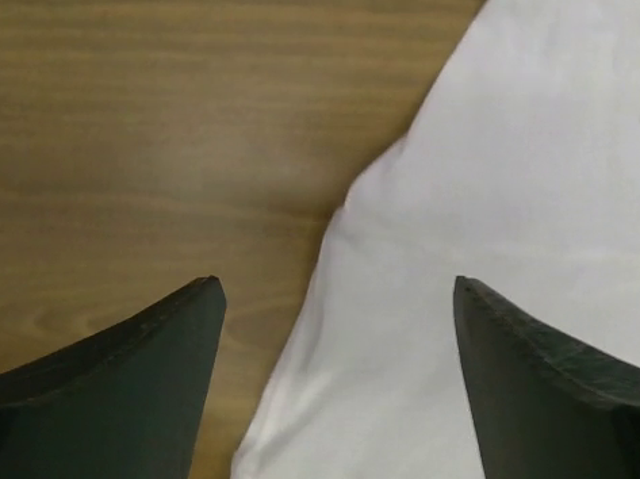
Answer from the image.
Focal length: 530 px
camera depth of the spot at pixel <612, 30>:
22.0 cm.
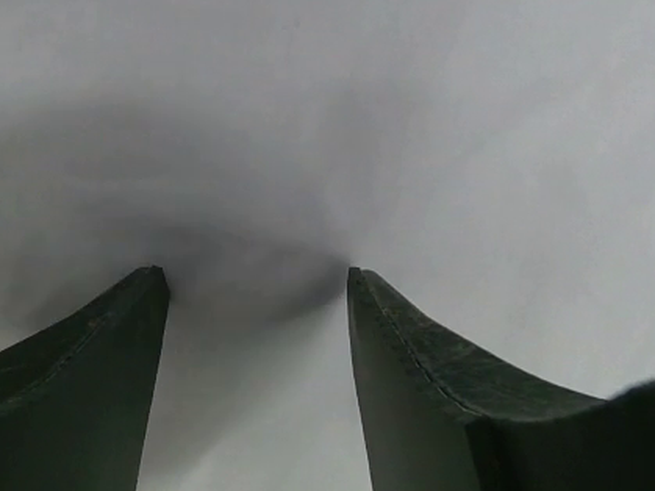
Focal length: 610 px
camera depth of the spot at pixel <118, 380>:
10.4 cm.
